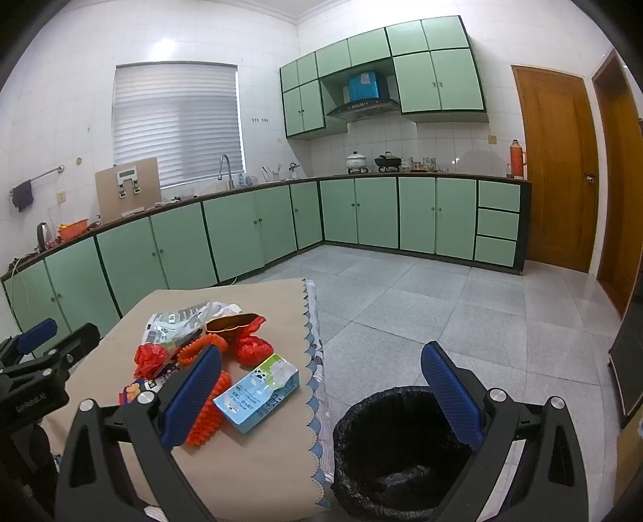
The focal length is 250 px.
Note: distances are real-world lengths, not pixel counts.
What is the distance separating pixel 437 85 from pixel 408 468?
99.65 inches

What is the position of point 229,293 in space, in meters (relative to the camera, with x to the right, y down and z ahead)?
(-0.256, 0.054, 0.650)

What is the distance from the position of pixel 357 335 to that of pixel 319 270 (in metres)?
0.992

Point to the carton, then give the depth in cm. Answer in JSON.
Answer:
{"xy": [256, 395], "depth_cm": 27.9}

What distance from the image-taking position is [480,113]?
143.1 cm

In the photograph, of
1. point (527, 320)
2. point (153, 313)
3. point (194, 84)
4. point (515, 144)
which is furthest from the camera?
point (194, 84)

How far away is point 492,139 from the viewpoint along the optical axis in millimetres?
1719

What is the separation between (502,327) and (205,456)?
144.8 cm

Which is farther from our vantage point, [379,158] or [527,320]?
[379,158]

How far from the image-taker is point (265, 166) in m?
2.673

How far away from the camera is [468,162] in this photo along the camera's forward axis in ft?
6.502

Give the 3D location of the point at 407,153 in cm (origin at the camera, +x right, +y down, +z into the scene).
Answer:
(94.1, -132.3, 236.9)

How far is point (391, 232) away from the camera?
2.290 meters

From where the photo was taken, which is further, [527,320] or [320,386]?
[527,320]

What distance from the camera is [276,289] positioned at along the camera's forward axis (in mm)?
634

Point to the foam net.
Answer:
(205, 421)

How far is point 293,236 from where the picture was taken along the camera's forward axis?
2.499m

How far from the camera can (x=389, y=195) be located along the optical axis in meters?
2.164

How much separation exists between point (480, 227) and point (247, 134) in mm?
2570

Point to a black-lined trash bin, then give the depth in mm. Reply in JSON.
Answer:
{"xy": [386, 454], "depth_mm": 513}
